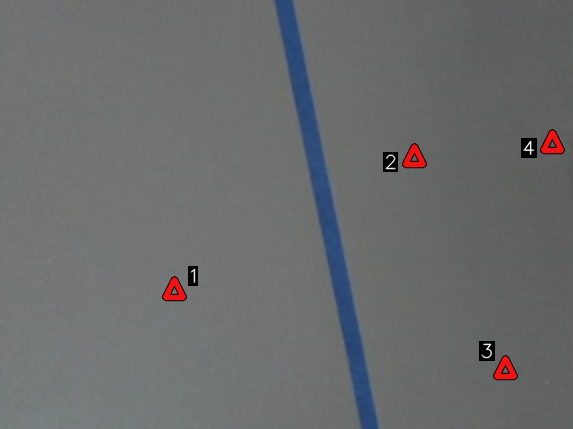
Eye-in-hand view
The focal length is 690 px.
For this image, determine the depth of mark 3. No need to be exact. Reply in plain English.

Somewhere near 39 cm.

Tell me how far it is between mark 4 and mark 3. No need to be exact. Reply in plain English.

I get 13 cm.

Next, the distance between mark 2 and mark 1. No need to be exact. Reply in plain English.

It's about 15 cm.

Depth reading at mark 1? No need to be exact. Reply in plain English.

Roughly 40 cm.

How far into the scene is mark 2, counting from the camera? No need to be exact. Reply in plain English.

Somewhere near 39 cm.

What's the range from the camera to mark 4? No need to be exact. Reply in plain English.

Maybe 38 cm.

